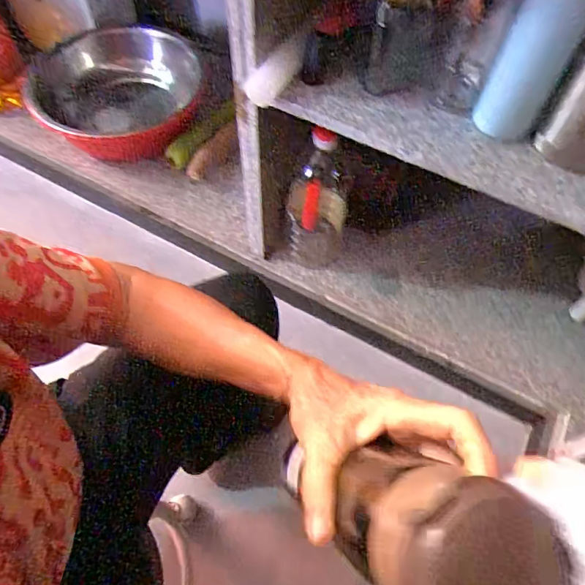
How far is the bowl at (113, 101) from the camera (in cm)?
98.0
